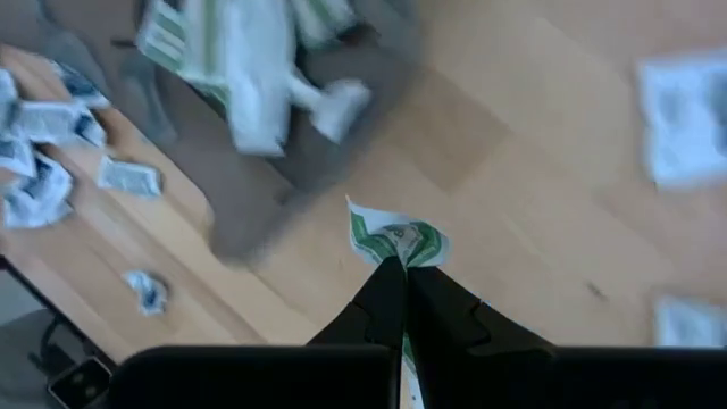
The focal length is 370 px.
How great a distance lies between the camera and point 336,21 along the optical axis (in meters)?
0.193

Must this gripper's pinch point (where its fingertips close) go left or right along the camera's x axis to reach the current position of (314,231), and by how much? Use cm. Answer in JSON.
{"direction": "left", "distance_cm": 4.3}

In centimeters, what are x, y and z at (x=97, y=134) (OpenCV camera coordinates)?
(-20.6, -5.5, 28.1)

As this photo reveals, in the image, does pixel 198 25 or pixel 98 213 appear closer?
pixel 198 25

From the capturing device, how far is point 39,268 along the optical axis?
14.90 inches

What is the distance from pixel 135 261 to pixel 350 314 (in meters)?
0.318

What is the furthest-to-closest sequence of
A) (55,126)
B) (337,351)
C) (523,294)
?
(55,126) > (523,294) > (337,351)

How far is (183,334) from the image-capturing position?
0.325 m

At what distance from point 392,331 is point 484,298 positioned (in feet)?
0.548

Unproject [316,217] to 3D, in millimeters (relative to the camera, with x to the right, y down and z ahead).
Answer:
(-31, 7, 238)

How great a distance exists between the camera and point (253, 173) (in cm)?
23.7

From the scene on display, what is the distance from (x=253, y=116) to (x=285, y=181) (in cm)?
4.8

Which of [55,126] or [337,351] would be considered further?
[55,126]

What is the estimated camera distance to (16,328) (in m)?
0.398

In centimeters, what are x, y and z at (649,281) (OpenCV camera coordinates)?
(14.0, 3.7, 17.9)

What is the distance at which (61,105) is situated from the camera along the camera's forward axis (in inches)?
11.33

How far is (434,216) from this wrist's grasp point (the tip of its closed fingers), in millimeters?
105

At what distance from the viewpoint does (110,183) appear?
292 mm

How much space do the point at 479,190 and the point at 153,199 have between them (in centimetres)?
24.7

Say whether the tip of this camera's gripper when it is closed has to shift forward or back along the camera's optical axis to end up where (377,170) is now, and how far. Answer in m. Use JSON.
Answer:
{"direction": "forward", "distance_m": 0.104}

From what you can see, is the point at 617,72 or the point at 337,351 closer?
the point at 337,351

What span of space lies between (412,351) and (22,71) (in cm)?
38.5

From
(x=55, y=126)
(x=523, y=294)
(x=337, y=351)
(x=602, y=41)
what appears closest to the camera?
(x=337, y=351)

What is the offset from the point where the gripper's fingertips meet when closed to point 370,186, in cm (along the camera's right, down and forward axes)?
(-0.6, -3.0, 10.8)

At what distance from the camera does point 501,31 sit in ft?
0.556

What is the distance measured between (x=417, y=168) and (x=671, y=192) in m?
0.117

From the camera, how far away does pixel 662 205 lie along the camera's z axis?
16.7cm
